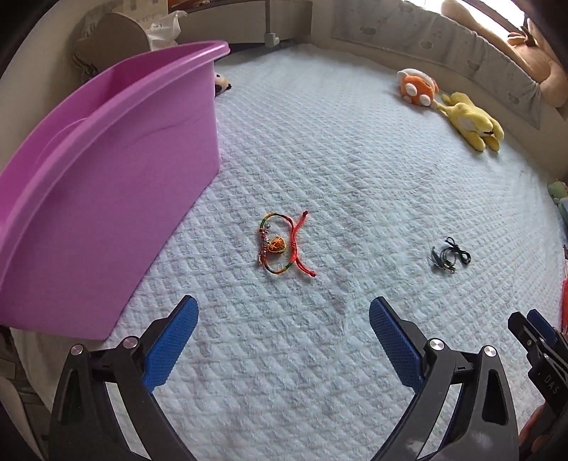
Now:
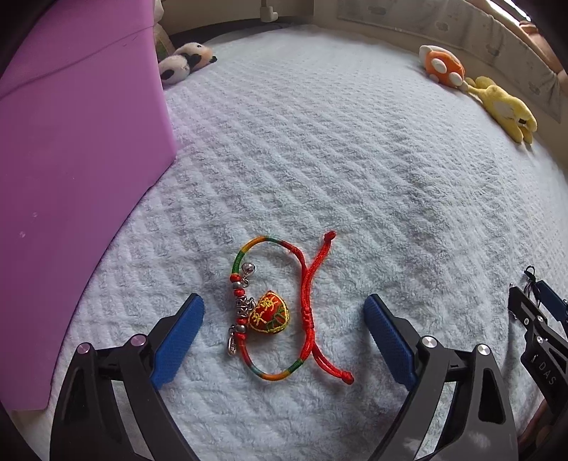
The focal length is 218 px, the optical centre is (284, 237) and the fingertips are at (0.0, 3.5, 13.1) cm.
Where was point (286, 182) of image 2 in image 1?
[285, 188]
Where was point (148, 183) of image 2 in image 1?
[203, 185]
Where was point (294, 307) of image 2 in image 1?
[288, 244]
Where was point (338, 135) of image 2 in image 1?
[315, 160]
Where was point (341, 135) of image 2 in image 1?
[317, 160]
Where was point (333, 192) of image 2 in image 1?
[309, 193]
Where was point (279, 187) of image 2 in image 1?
[281, 190]
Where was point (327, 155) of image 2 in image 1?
[307, 173]
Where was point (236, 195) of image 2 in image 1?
[260, 193]
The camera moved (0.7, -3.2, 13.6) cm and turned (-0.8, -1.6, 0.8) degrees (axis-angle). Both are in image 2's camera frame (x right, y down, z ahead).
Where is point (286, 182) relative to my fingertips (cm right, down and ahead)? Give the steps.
Match in image 1: (285, 188)
Lens distortion: small
With the camera's turn undone = (285, 188) rotated by (0.8, 1.6, -0.8) degrees = (290, 185)
Shift in x = 290 - 286 = 4 px, too small to triangulate
Depth by eye ≈ 14.4 cm
Right of the camera = (x - centre x) · depth / focal length = (286 - 284) · 14.4 / 218 = 0.1 cm
Down from the camera = (y - centre y) · depth / focal length = (182 - 237) · 14.4 / 218 = -3.6 cm
Offset = (right, down, depth) - fingertips = (0.1, -3.6, 14.4) - (0.0, 3.5, 13.1) = (0.1, -7.1, 1.3) cm
Between the fingers? no
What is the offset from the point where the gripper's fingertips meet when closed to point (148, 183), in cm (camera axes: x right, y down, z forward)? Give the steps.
Match in image 1: (203, 185)
Lens distortion: too large to triangulate
Depth by eye ≈ 14.4 cm
Right of the camera ≈ -10.7 cm
Down from the camera ≈ -4.3 cm
Offset = (right, down, depth) - fingertips = (-10.7, -4.3, 14.4) - (0.0, 3.5, 13.1) = (-10.7, -7.8, 1.3) cm
Between the fingers? no
